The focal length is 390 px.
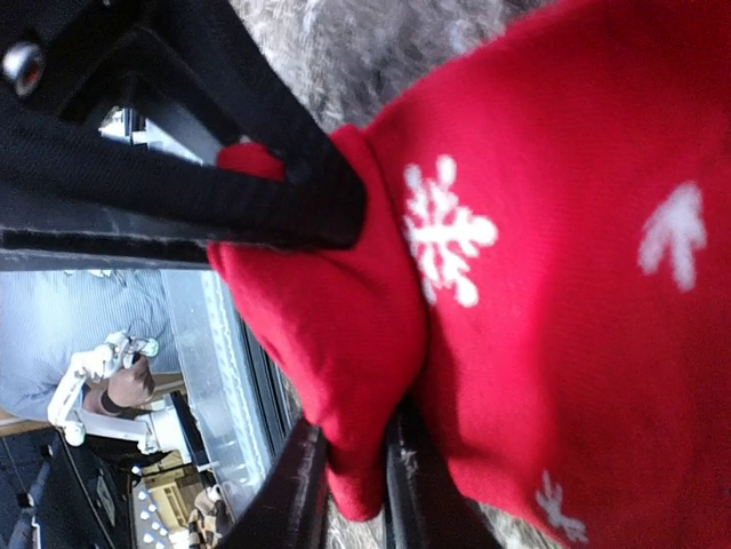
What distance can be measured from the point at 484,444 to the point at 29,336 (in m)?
1.169

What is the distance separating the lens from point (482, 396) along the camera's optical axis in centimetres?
6.5

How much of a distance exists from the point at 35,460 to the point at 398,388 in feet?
12.635

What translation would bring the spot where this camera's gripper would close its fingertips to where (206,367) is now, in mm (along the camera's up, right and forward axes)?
(-55, -137, 255)

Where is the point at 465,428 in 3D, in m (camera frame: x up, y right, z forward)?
(-0.029, 0.021, 0.069)

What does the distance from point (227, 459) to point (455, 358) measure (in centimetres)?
38.2

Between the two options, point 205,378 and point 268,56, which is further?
point 205,378

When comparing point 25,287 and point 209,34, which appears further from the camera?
point 25,287

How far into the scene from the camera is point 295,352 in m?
0.067

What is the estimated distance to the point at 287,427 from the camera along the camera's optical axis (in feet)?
0.583

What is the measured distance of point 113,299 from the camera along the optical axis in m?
0.861

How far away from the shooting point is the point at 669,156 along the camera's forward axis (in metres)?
0.034

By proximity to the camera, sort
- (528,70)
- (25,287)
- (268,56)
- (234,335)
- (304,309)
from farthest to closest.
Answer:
(25,287) → (234,335) → (268,56) → (304,309) → (528,70)

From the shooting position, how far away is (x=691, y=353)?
3.6 centimetres

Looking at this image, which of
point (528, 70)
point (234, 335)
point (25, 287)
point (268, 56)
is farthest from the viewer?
point (25, 287)

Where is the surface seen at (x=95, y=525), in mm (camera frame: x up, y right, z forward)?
(-2488, -2575, 2760)

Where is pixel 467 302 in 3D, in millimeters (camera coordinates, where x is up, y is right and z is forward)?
(-5, 19, 64)

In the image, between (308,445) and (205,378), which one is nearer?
(308,445)

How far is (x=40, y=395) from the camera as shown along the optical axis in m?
0.836

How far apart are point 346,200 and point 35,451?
387.0 cm

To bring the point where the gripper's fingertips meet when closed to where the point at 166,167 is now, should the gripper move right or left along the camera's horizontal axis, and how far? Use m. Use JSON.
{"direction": "left", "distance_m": 0.027}

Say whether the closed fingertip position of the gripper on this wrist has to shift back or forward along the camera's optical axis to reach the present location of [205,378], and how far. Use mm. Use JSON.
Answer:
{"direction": "forward", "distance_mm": 286}

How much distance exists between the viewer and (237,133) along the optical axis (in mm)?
73

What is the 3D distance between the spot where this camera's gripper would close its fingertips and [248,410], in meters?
0.165

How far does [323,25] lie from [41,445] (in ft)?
12.831

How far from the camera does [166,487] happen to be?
11.073ft
